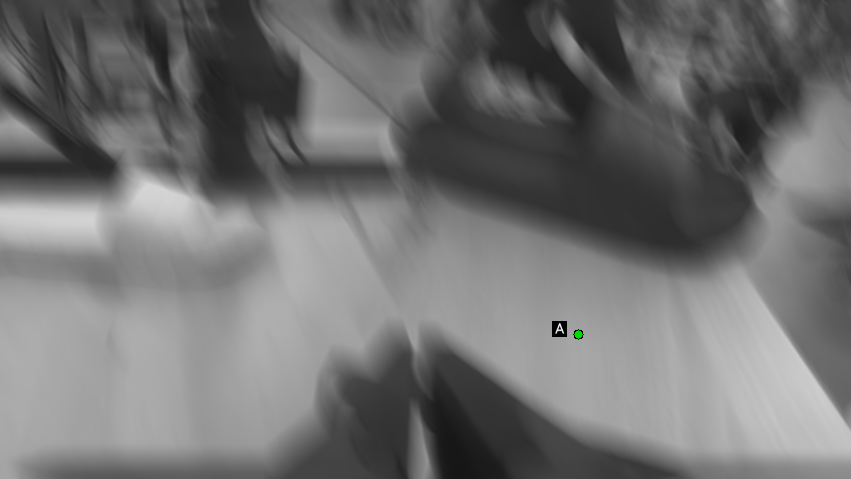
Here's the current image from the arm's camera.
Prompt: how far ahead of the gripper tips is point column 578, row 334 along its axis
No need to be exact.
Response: The gripper's remaining advance to be level with point column 578, row 334 is 123 mm.

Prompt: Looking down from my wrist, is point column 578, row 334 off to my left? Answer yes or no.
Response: No.

